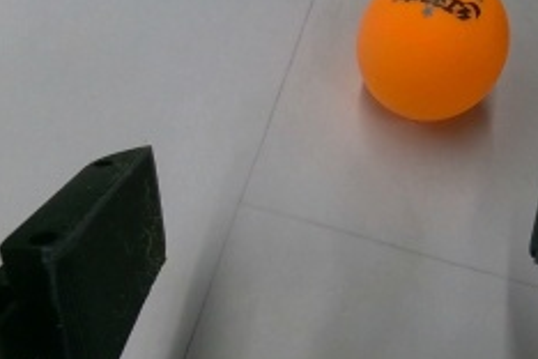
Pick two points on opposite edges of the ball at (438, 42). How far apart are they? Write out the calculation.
True size ≈ 3.8 cm
Edges: (357, 42), (509, 42)
Size in pixels = 509 - 357 = 152 px
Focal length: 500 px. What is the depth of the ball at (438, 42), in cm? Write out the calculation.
Depth = focal length × true size / size in pixels = 500 × 3.8 / 152 = 12.5 cm
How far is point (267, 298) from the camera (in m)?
0.124
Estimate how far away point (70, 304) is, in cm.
6.2
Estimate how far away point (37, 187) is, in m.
0.130
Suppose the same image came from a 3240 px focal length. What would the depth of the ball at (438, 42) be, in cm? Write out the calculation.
Depth = focal length × true size / size in pixels = 3240 × 3.8 / 152 = 81.0 cm
